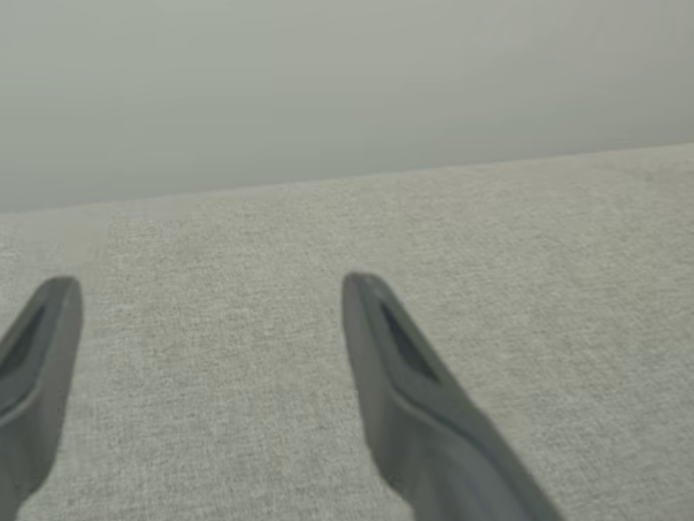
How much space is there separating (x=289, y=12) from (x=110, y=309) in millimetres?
348

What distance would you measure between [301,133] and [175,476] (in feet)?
1.42

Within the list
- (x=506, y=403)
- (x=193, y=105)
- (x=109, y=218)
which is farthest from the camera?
(x=193, y=105)

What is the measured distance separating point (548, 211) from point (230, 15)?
299mm

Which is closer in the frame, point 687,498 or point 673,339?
point 687,498

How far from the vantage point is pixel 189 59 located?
52.7 cm

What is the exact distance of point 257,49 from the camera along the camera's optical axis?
53.8cm

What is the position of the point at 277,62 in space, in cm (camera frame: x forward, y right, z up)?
(55.0, -5.8, 16.7)

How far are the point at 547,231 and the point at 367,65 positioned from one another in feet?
0.94

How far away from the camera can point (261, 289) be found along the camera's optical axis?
287 millimetres

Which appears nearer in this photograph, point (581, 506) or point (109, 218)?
point (581, 506)

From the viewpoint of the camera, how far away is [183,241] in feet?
1.04

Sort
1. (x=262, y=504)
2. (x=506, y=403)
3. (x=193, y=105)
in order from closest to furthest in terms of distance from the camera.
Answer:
(x=262, y=504), (x=506, y=403), (x=193, y=105)

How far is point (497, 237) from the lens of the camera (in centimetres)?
33.7

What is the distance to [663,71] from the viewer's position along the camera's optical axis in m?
0.68

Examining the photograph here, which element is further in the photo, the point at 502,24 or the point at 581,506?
the point at 502,24

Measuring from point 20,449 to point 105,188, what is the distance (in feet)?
1.76

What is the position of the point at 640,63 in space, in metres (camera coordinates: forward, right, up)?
(0.666, 0.261, 0.180)

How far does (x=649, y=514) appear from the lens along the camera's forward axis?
21.5 centimetres

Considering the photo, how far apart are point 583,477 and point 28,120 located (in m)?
0.49

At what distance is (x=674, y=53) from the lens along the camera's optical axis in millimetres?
671

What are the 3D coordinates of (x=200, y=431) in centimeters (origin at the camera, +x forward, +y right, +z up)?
(21.9, -4.9, -5.8)

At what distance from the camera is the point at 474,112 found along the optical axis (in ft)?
2.09
